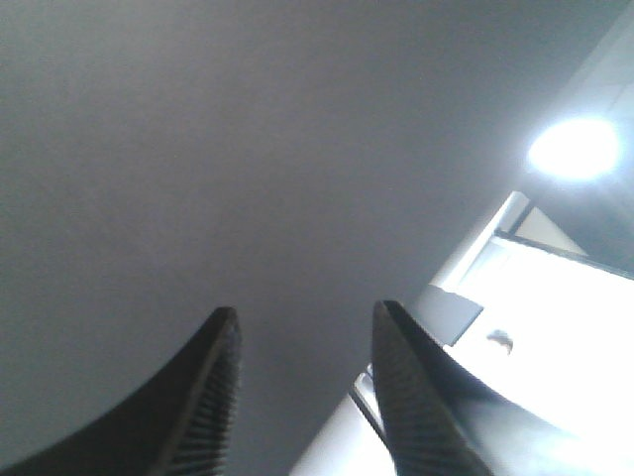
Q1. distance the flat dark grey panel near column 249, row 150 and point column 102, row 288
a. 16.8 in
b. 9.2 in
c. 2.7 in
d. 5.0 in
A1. d. 5.0 in

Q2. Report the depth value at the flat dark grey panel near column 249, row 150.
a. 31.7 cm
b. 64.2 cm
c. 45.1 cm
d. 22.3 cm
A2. a. 31.7 cm

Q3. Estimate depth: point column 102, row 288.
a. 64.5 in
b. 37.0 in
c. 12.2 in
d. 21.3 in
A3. c. 12.2 in

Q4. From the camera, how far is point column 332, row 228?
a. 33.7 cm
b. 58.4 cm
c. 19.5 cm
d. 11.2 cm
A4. a. 33.7 cm

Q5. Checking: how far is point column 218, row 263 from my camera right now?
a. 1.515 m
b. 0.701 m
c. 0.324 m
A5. c. 0.324 m

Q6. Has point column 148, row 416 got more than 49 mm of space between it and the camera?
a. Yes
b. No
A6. a. Yes

